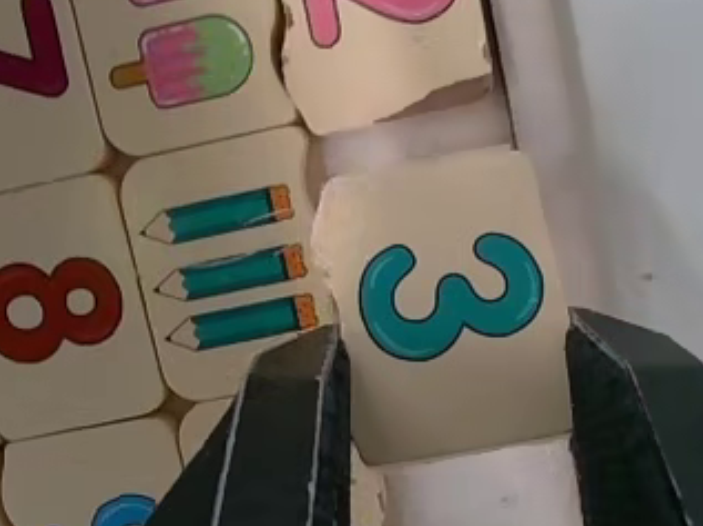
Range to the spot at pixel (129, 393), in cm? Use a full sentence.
Looking through the camera, the spot at pixel (129, 393) is about 12.4 cm away.
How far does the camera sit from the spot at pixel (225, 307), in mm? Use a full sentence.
From where the picture was taken, the spot at pixel (225, 307) is about 121 mm away.
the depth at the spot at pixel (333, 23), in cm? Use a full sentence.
Seen from the camera, the spot at pixel (333, 23) lies at a depth of 11.5 cm.
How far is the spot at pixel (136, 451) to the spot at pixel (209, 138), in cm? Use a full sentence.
The distance separating the spot at pixel (136, 451) and the spot at pixel (209, 138) is roughly 4.7 cm.
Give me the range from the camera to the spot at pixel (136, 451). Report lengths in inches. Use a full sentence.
The spot at pixel (136, 451) is at a depth of 4.9 in.
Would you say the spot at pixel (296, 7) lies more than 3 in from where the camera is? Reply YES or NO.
YES
